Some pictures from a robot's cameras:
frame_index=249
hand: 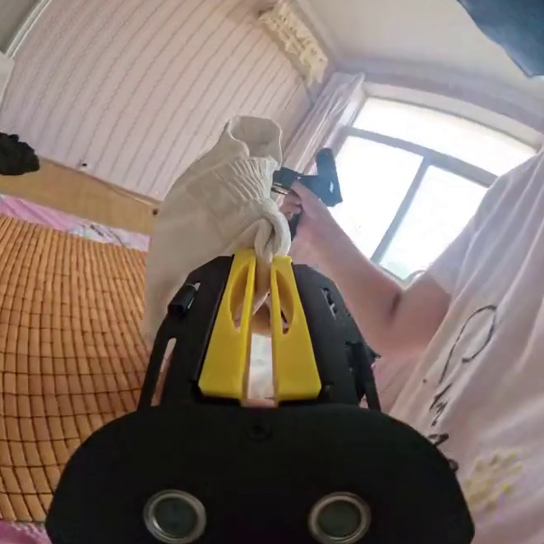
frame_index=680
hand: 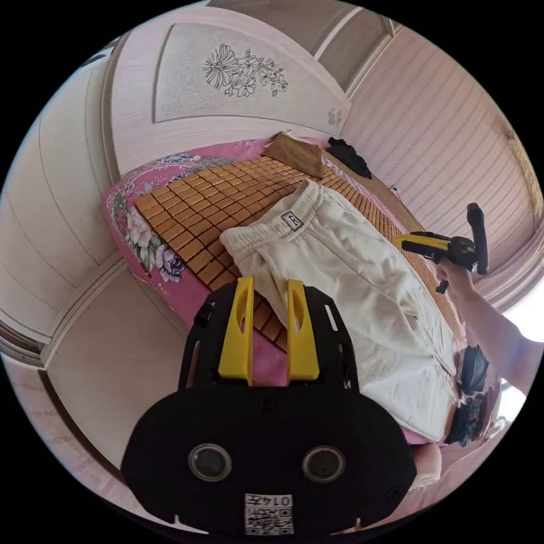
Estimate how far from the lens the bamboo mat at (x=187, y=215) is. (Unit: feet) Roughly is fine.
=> 1 foot
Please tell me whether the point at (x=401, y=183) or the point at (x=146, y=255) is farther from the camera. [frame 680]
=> the point at (x=401, y=183)
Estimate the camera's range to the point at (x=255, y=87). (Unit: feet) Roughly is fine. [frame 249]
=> 6 feet
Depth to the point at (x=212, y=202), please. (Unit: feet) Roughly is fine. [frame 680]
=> 1 foot
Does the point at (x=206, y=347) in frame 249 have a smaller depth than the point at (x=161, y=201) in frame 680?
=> yes
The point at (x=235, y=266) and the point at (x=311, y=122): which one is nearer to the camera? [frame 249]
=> the point at (x=235, y=266)
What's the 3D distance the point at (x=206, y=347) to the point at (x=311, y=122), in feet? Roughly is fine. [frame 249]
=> 9 feet
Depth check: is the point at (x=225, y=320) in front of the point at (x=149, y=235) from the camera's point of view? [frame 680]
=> yes
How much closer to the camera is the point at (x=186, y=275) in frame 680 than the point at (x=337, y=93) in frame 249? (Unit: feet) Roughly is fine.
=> 6 feet
